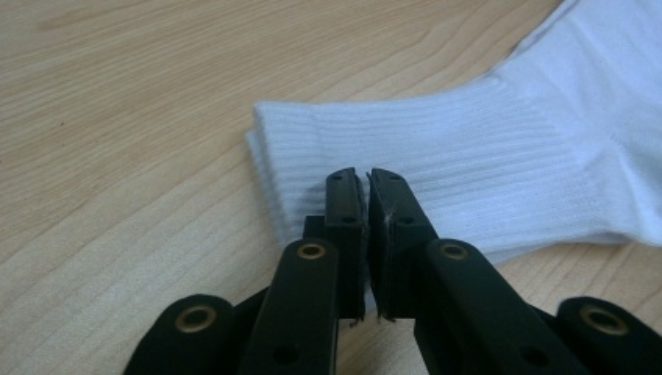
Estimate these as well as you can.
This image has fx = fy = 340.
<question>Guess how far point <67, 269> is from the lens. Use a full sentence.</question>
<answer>The image puts point <67, 269> at a depth of 0.108 metres.</answer>
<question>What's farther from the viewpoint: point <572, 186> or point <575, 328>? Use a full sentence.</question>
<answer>Of point <572, 186> and point <575, 328>, the one farther from the camera is point <572, 186>.</answer>
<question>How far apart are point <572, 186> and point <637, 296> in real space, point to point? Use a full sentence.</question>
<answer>The Euclidean distance from point <572, 186> to point <637, 296> measures 0.044 metres.</answer>
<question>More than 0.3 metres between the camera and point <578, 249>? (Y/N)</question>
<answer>N</answer>
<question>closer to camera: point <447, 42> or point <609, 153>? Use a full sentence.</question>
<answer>Of point <447, 42> and point <609, 153>, the camera is closer to point <609, 153>.</answer>
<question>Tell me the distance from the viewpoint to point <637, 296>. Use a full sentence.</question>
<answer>The distance from the camera to point <637, 296> is 0.115 metres.</answer>
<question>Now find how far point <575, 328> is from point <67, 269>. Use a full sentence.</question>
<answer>Going straight from point <67, 269> to point <575, 328> covers 0.135 metres.</answer>
